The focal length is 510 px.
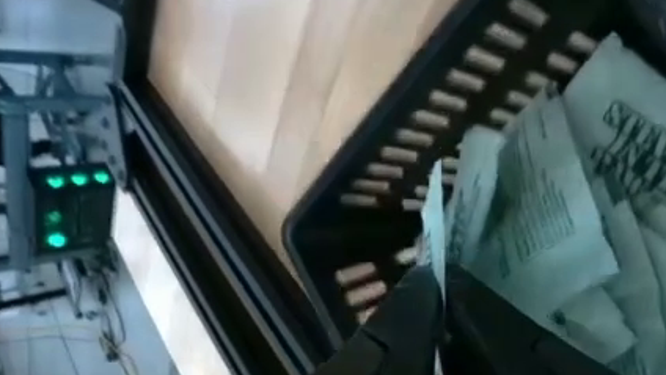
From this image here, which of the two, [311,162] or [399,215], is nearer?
[399,215]

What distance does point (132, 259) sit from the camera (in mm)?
475

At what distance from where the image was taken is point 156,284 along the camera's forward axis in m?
0.435

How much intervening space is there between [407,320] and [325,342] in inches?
6.73

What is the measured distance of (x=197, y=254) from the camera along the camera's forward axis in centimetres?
34.3

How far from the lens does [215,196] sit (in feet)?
1.010

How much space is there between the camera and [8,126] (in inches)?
112.39

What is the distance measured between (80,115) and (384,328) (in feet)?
11.468

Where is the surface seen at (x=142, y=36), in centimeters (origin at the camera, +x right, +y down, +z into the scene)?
(-13.2, -10.5, 36.6)

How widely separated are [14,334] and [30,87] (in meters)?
1.968

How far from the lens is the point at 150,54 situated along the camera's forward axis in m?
0.377

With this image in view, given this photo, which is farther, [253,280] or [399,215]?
[253,280]

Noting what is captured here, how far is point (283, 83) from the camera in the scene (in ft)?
0.838

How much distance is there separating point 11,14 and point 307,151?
4288 mm

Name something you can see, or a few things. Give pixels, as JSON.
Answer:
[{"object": "bin", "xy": [494, 83]}]

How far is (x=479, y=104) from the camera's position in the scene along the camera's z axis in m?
0.138

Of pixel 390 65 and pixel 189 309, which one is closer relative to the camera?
pixel 390 65

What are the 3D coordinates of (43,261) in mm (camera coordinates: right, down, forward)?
(-1779, 457, 3239)
